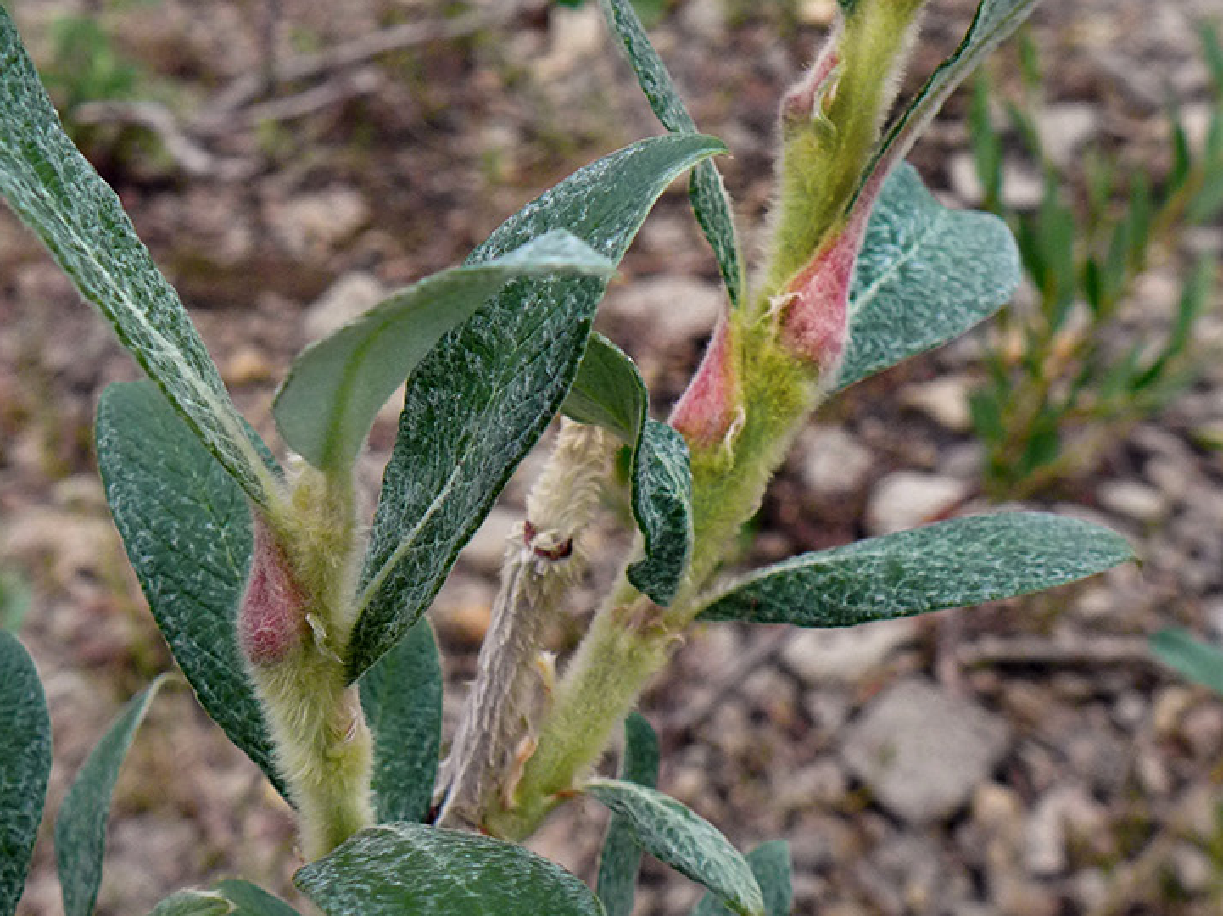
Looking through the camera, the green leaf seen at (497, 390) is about sixteen centimetres away.
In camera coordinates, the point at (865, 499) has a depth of fifty centimetres.
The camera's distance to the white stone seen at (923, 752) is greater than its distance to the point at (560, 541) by twenty-five centimetres.
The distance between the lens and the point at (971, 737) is forty-three centimetres.
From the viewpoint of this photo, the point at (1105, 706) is forty-five centimetres away.
